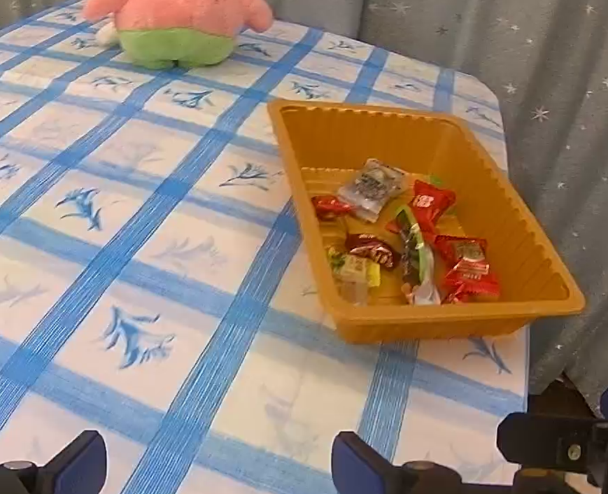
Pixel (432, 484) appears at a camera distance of 9.1 centimeters.
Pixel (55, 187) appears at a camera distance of 45.5 centimeters.
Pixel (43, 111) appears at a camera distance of 55.3 centimeters.
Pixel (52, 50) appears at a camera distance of 68.2 centimeters.
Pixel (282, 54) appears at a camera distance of 77.0 centimeters.
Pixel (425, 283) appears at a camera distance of 40.5 centimeters.
